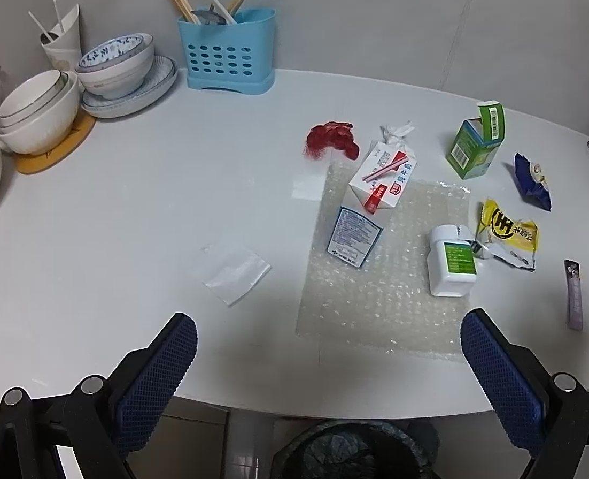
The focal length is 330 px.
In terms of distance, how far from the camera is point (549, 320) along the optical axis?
0.295m

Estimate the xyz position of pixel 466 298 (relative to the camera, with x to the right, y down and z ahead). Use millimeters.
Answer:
(183, 65, 316)

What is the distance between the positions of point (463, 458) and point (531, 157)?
3.242 feet

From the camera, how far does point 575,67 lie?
1.322 ft

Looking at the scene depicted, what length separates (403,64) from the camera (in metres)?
0.513

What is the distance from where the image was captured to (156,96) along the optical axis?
19.05 inches

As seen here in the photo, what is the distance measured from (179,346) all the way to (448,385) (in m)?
0.270

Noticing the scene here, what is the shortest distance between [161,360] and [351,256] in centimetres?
25.5

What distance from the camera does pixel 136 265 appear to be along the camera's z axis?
0.336 meters

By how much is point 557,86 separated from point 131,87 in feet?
2.677

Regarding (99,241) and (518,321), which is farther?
(99,241)

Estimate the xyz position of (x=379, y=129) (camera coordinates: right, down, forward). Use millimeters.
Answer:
(126, -165, 465)

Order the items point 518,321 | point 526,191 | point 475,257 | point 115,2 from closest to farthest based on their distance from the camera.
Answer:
1. point 518,321
2. point 475,257
3. point 526,191
4. point 115,2

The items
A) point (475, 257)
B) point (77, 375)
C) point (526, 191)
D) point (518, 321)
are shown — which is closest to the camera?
point (77, 375)

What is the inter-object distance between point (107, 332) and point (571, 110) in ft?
2.942

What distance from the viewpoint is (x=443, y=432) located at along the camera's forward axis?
89.5 centimetres

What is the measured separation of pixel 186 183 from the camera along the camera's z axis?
0.400 m

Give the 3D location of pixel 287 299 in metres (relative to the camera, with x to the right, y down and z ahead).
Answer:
(-0.007, 0.058, 0.319)

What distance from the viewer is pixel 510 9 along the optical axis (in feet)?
1.196

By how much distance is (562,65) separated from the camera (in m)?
0.413

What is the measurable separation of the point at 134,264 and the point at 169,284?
0.172 feet

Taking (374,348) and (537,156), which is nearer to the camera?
(374,348)

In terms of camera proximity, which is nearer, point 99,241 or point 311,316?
point 311,316
